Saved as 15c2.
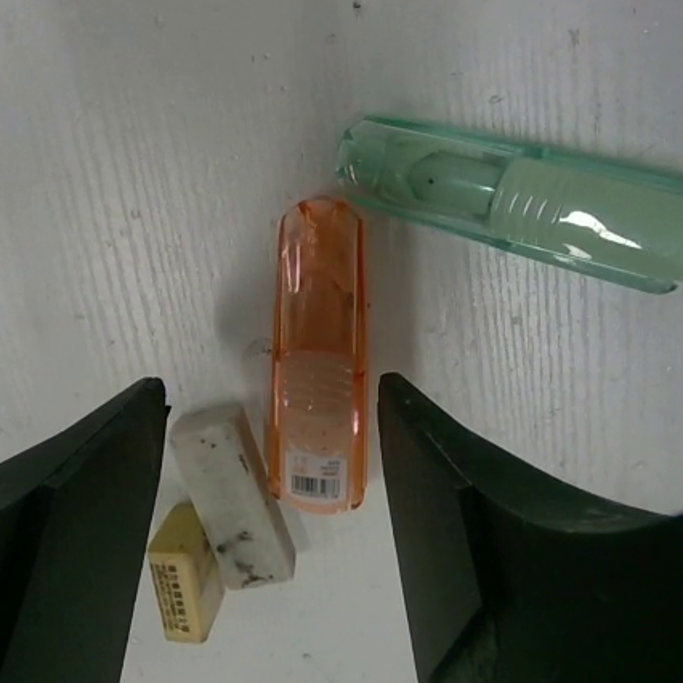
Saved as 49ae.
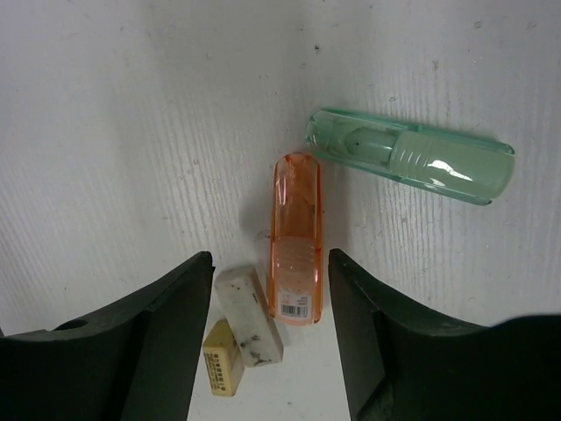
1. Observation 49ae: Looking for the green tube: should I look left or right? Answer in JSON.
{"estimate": "right"}
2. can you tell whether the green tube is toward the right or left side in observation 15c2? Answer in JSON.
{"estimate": "right"}
